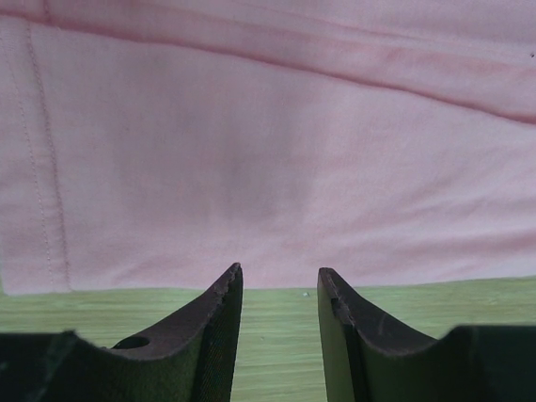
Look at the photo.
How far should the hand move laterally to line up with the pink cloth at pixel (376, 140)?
right by 4.3 cm
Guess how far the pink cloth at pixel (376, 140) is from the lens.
17.0 cm
